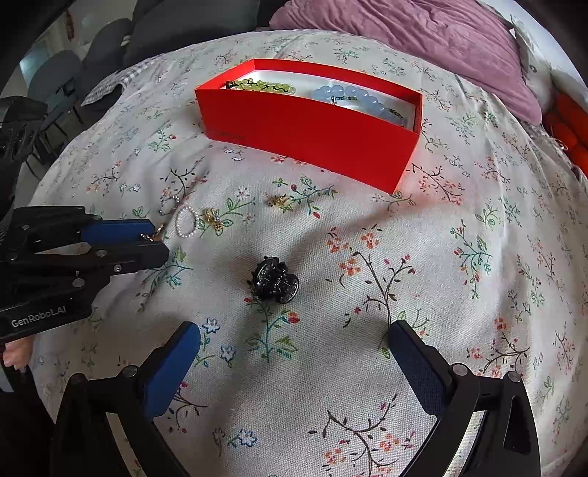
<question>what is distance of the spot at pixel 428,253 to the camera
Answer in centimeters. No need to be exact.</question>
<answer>13 cm</answer>
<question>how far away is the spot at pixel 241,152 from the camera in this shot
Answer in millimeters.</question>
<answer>172 mm</answer>
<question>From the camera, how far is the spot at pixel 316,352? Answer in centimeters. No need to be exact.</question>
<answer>10 cm</answer>
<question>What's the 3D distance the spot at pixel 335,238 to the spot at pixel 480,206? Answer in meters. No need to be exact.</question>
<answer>0.14 m</answer>
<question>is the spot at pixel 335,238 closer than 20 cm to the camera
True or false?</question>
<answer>True</answer>
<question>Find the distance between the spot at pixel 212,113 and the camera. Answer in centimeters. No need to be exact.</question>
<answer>16 cm</answer>
